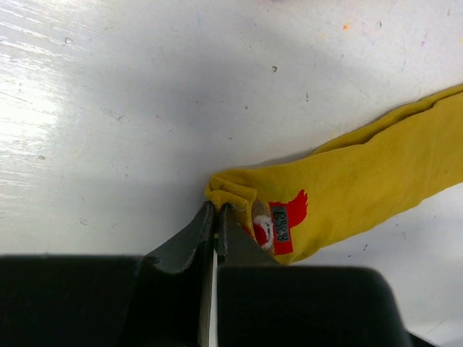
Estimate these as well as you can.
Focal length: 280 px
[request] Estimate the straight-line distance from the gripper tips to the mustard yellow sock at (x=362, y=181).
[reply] 9.8 cm.
